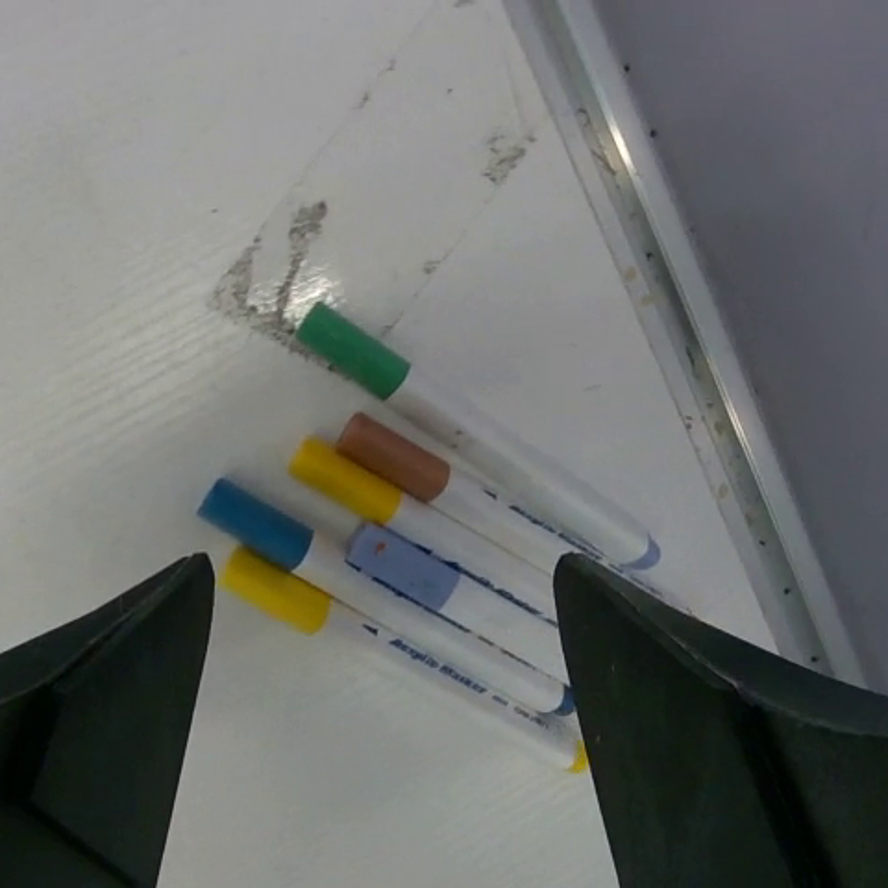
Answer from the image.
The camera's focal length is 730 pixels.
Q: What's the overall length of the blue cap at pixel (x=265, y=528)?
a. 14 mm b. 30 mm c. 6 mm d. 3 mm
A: b
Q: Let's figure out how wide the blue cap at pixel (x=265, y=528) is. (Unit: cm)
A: 1.2 cm.
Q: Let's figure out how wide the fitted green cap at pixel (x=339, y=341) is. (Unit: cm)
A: 1.2 cm.
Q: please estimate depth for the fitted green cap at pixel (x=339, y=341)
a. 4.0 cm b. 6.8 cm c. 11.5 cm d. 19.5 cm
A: d
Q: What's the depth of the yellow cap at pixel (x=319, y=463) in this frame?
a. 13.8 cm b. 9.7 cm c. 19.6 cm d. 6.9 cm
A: c
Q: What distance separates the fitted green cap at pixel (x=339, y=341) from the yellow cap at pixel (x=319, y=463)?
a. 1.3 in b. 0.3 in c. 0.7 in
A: a
